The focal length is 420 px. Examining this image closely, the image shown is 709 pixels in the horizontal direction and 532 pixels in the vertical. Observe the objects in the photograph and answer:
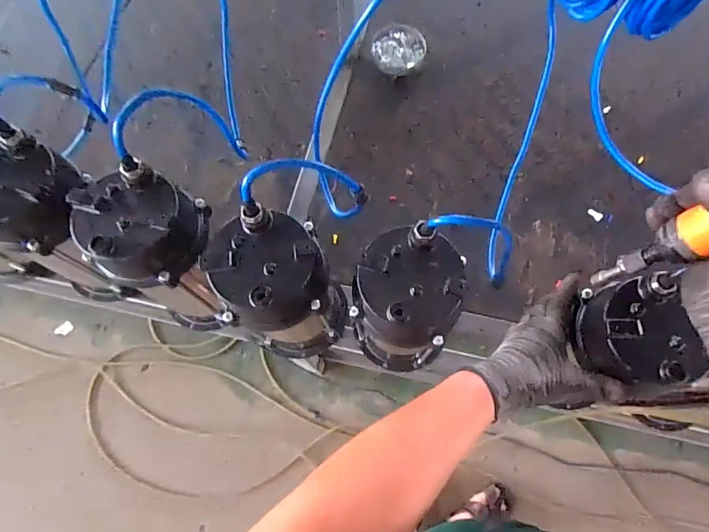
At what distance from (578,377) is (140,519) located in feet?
4.898

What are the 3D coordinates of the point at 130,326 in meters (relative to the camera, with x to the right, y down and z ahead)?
(-0.720, 0.194, 1.400)

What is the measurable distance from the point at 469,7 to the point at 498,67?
0.582ft

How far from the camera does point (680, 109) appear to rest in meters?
0.738

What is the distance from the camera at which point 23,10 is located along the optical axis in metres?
0.911

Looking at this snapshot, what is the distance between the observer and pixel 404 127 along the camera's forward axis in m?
0.791

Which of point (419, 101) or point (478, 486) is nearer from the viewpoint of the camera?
point (419, 101)

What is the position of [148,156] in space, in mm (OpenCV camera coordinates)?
(-367, -196, 776)

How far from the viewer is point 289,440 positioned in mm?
1411

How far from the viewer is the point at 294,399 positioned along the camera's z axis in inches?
54.39

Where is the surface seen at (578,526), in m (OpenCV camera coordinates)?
(0.704, 0.818, 1.274)

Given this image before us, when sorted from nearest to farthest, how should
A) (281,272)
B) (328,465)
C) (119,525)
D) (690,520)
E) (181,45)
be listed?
(328,465) → (281,272) → (181,45) → (690,520) → (119,525)

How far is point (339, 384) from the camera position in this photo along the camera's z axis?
1.340 meters

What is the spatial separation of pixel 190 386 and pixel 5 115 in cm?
95.0

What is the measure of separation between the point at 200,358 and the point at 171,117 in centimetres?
80.1

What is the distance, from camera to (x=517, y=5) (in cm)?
84.0

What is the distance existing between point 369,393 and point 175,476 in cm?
66.8

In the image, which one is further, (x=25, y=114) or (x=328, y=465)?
(x=25, y=114)

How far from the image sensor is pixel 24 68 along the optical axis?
89.5cm

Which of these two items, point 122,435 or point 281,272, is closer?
point 281,272

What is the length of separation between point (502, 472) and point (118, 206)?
1.343m

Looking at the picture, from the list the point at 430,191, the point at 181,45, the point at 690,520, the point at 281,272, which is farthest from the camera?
the point at 690,520

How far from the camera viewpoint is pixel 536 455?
1343 millimetres
